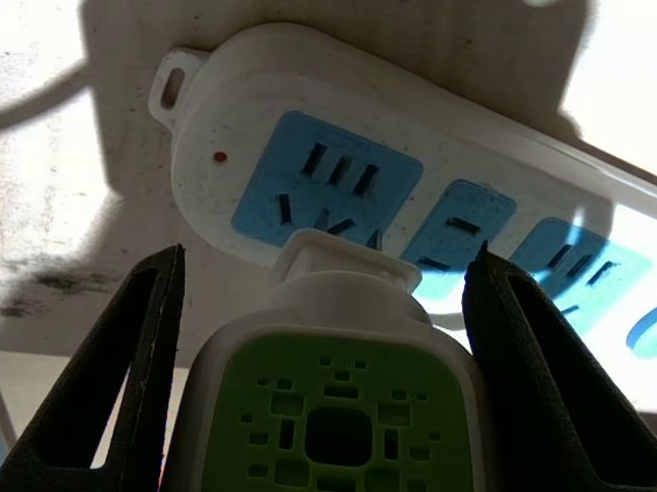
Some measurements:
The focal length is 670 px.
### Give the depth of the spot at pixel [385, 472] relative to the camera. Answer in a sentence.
The depth is 8.1 centimeters.

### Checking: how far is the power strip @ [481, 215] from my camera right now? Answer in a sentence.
Its depth is about 16.5 centimeters.

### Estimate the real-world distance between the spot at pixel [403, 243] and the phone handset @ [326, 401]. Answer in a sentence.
I can't find the phone handset in this picture.

